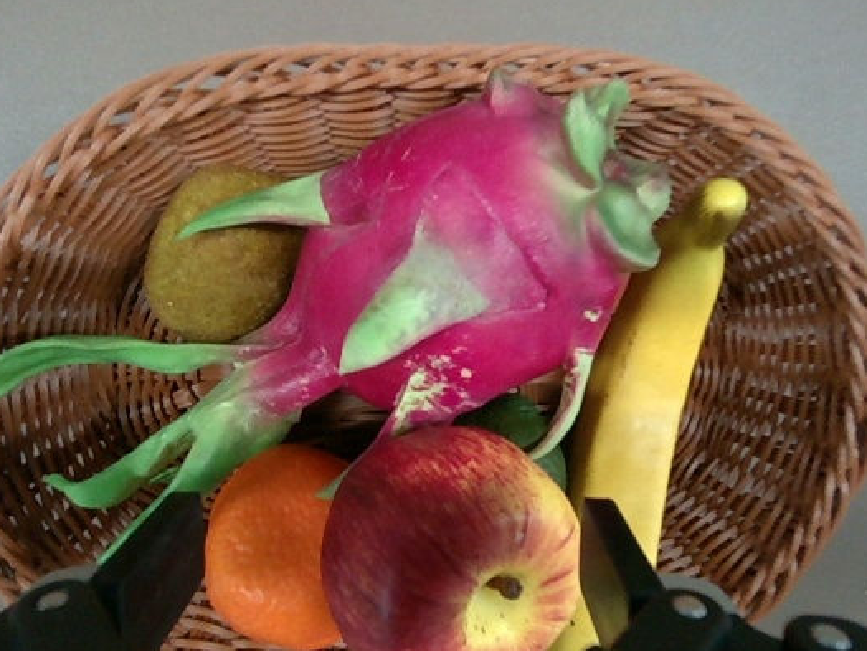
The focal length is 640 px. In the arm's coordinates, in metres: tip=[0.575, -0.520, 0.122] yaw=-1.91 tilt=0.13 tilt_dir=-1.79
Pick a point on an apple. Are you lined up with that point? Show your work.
Apple: pixel (451, 546)
Where the gripper would land: (392, 534)
Offset right in the image ≈ 0.015 m
Offset up in the image ≈ 0.000 m
Image right, in the arm's axes = (cos(yaw), sin(yaw)) = (cos(-1.91), sin(-1.91)) = (-0.333, -0.943)
Image up, in the arm's axes = (-sin(yaw), cos(yaw)) = (0.943, -0.333)
Move = offset right * image right + offset up * image up = 0.015 * (-0.333, -0.943) + 0.000 * (0.943, -0.333) = (-0.005, -0.014) m
New position = tip + move = (0.575, -0.520) + (-0.005, -0.014) = (0.570, -0.534) m
Distance to move = sqrt((-0.005)^2 + (-0.014)^2) = 0.015 m
Lined up (within 0.02 m)? 0.015 < 0.02, so yes
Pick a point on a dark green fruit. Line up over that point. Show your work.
Dark green fruit: pixel (217, 285)
Where the gripper would land: (392, 534)
Offset right in the image ≈ -0.053 m
Offset up in the image ≈ 0.062 m
Image right, in the arm's axes = (cos(yaw), sin(yaw)) = (cos(-1.91), sin(-1.91)) = (-0.333, -0.943)
Image up, in the arm's axes = (-sin(yaw), cos(yaw)) = (0.943, -0.333)
Move = offset right * image right + offset up * image up = -0.053 * (-0.333, -0.943) + 0.062 * (0.943, -0.333) = (0.076, 0.029) m
New position = tip + move = (0.575, -0.520) + (0.076, 0.029) = (0.651, -0.491) m
Distance to move = sqrt(0.076^2 + 0.029^2) = 0.081 m
Lined up already (within 0.02 m)? 0.081 >= 0.02, so no
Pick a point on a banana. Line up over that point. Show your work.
Banana: pixel (623, 438)
Where the gripper would land: (392, 534)
Offset right in the image ≈ 0.094 m
Offset up in the image ≈ -0.001 m
Image right, in the arm's axes = (cos(yaw), sin(yaw)) = (cos(-1.91), sin(-1.91)) = (-0.333, -0.943)
Image up, in the arm's axes = (-sin(yaw), cos(yaw)) = (0.943, -0.333)
Move = offset right * image right + offset up * image up = 0.094 * (-0.333, -0.943) + (-0.001) * (0.943, -0.333) = (-0.032, -0.088) m
New position = tip + move = (0.575, -0.520) + (-0.032, -0.088) = (0.543, -0.608) m
Distance to move = sqrt((-0.032)^2 + (-0.088)^2) = 0.094 m
Lined up already (within 0.02 m)? 0.094 >= 0.02, so no
